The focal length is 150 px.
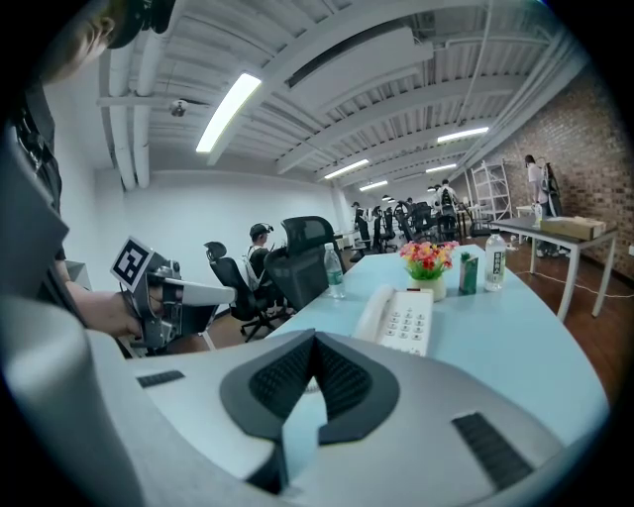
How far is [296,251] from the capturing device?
0.650 meters

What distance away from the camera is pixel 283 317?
1.870 m

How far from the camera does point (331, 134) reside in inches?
96.27

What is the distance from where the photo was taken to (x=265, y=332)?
5.408 feet

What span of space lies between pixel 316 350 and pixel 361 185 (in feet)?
18.585

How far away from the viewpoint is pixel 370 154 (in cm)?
360.1

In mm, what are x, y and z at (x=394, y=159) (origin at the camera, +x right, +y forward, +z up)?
(2504, 4098, 2990)

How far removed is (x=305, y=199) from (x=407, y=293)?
156.87 inches

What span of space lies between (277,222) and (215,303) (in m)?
3.268

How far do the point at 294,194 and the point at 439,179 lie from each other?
473.5cm

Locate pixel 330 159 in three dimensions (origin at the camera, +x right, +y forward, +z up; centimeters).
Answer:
(35.6, 375.8, 255.2)

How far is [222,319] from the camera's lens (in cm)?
214.9

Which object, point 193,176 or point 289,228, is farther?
point 193,176

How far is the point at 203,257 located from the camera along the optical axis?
2.087 metres

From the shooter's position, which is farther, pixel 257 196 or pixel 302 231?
pixel 257 196

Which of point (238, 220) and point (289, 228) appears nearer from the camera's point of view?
point (289, 228)

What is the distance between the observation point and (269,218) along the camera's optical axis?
3126 millimetres

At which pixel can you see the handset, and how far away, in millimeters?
(374, 311), 339 millimeters
